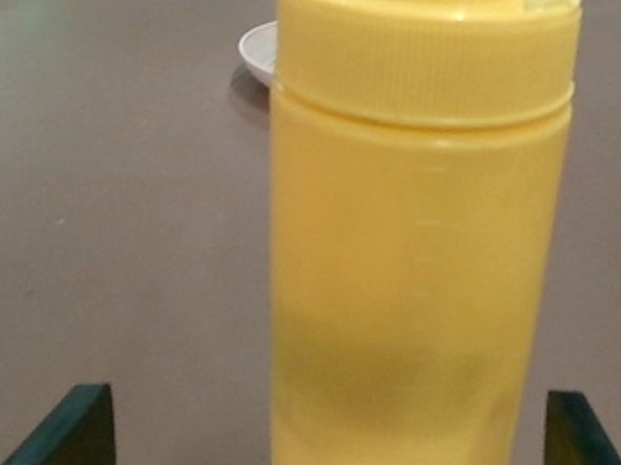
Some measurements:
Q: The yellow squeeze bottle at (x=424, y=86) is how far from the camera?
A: 12.9 cm
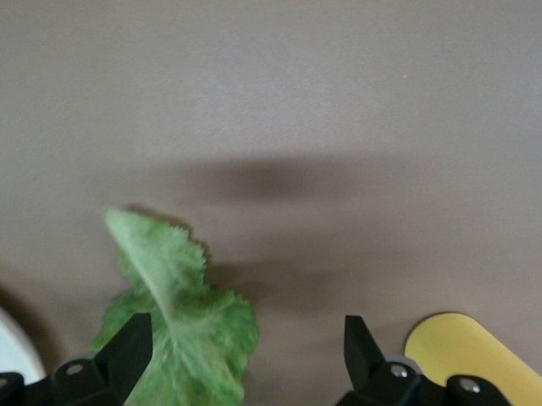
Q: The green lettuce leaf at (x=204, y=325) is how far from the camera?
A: 23.0 cm
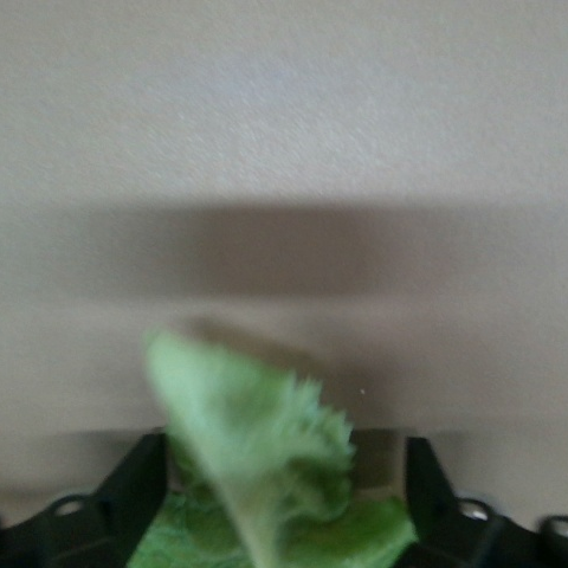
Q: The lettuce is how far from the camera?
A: 12.4 cm
